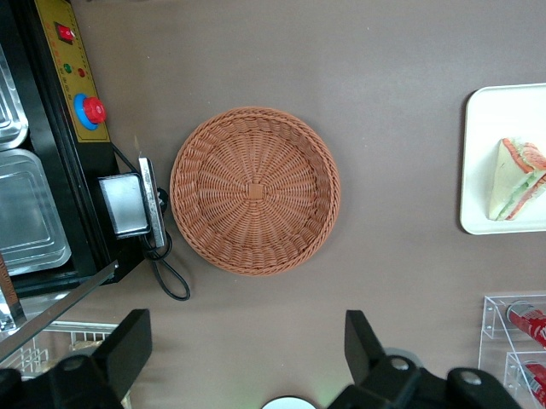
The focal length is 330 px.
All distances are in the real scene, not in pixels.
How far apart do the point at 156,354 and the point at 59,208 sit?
37.5cm

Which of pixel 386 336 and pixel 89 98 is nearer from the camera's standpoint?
pixel 89 98

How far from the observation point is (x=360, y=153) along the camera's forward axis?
1.972 feet

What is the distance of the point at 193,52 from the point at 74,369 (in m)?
0.57

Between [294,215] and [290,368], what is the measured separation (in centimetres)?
33.9

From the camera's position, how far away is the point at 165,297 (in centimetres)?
67.1

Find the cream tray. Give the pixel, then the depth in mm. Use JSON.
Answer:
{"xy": [491, 152], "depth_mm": 593}

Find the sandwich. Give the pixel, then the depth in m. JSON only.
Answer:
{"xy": [515, 179], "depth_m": 0.532}

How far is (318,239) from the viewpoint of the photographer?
0.58 meters

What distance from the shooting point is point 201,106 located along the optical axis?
1.934 feet

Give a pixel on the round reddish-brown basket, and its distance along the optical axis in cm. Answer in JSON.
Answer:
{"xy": [254, 188], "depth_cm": 60.1}

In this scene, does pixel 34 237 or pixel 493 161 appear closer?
pixel 34 237

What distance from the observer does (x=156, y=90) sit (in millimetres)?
585

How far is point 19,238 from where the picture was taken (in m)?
0.54

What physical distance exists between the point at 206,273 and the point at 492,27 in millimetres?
669

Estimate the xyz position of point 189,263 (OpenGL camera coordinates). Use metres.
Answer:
(-0.169, -0.108, -0.653)

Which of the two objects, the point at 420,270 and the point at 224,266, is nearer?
the point at 224,266

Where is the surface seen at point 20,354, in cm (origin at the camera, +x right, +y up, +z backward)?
(-52.6, -30.1, -67.9)

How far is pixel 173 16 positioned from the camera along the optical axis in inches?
22.05

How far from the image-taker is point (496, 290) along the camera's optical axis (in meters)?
0.65
